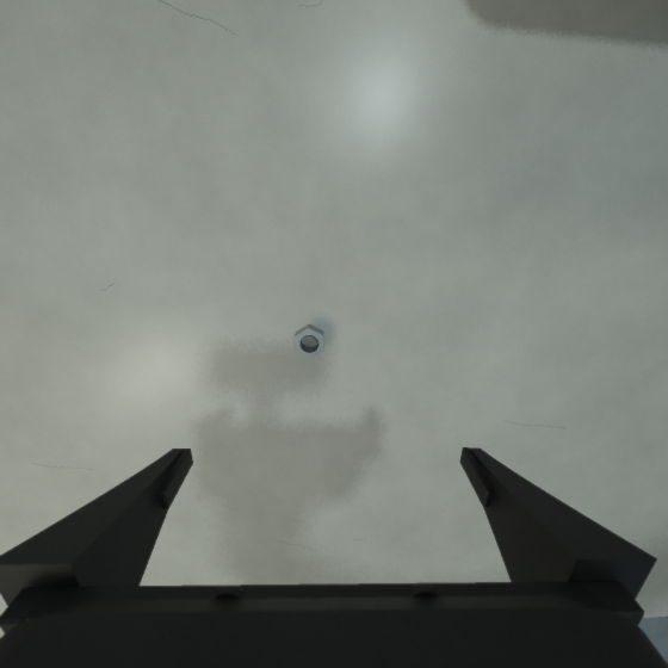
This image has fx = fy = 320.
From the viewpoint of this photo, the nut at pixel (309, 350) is 22.2 centimeters away.
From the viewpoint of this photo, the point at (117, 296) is 21.3 centimeters away.
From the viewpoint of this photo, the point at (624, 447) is 25.8 centimeters away.
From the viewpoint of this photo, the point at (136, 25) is 16.8 centimeters away.
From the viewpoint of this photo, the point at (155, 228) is 20.0 centimeters away.
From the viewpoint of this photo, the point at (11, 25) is 16.7 centimeters away.
